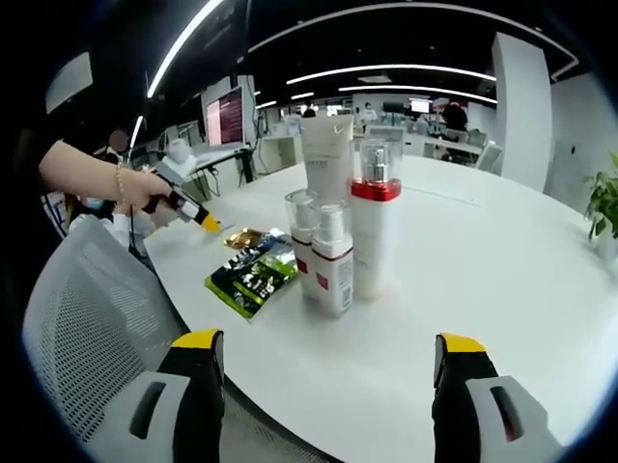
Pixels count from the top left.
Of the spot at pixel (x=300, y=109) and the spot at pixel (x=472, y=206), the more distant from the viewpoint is the spot at pixel (x=300, y=109).
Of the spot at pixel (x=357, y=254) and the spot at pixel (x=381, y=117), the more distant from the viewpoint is the spot at pixel (x=381, y=117).
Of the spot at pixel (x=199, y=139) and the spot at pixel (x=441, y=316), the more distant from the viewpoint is the spot at pixel (x=199, y=139).
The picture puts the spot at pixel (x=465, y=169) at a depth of 0.760 metres.
